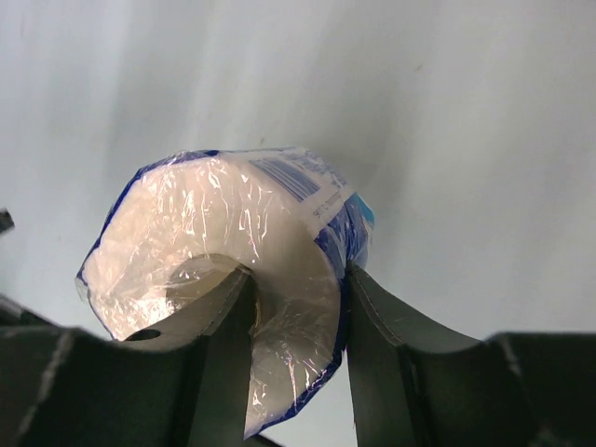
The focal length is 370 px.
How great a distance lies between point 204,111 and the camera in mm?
323

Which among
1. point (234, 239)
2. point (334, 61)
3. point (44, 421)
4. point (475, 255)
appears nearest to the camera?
point (44, 421)

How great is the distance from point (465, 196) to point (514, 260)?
2.10 inches

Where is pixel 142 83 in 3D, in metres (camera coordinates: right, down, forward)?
(-0.154, -0.137, 0.348)

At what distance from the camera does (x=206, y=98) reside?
0.322m

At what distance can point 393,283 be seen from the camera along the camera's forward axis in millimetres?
270

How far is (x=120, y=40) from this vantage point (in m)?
0.355

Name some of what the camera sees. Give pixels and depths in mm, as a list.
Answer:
- blue-wrapped roll (224,234): 128 mm

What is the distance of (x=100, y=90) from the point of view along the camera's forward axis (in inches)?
14.44

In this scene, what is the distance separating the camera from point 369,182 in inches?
10.79

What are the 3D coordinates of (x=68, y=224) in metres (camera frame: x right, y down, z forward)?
(-0.252, -0.001, 0.389)

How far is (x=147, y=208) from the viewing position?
0.136 m

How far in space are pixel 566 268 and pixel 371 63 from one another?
19.4cm

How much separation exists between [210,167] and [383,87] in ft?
0.612

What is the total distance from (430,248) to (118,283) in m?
0.203

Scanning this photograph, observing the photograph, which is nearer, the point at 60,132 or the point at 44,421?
the point at 44,421

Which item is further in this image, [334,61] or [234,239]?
[334,61]

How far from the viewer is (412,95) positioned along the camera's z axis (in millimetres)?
261
